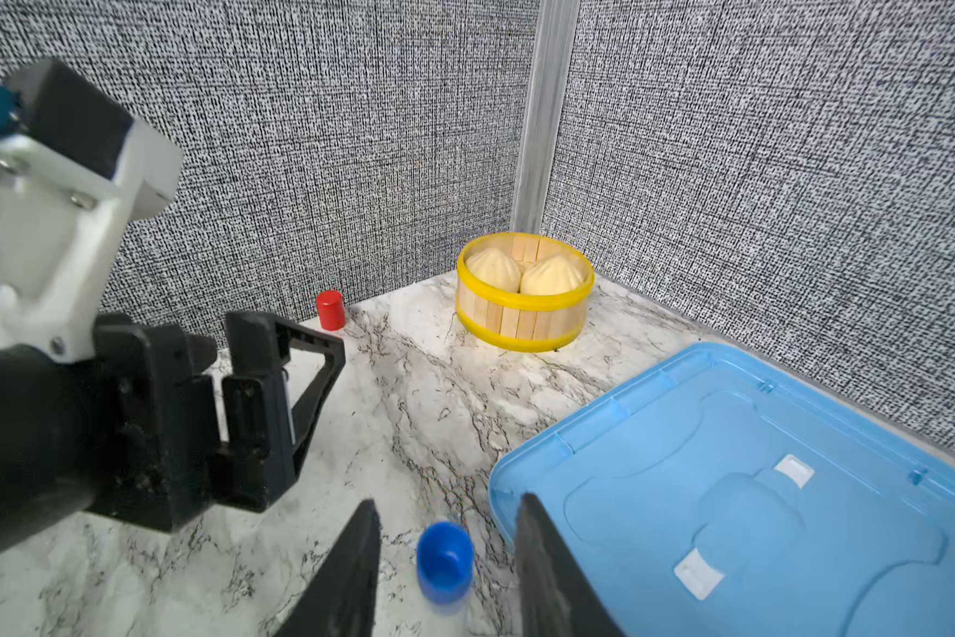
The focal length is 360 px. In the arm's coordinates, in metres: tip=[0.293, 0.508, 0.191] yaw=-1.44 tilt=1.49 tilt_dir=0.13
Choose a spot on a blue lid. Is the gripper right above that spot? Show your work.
Blue lid: at (724, 506)
Going straight down, the gripper lands at: (436, 530)
Offset right in the picture ~ 0.215 m
Offset up in the picture ~ 0.102 m
Picture right, in the arm's axes = (cos(yaw), sin(yaw)) = (cos(-1.44), sin(-1.44)) = (0.130, -0.991)
Picture up, in the arm's axes = (-sin(yaw), cos(yaw)) = (0.991, 0.130)
Move = offset right * picture right + offset up * picture up = 0.215 * (0.130, -0.991) + 0.102 * (0.991, 0.130) = (0.129, -0.200) m
New position = tip + move = (0.293, 0.508) + (0.129, -0.200) = (0.422, 0.308) m
Distance to move = sqrt(0.129**2 + (-0.200)**2) = 0.238 m
Lined up (within 0.02 m)? 0.238 >= 0.02, so no
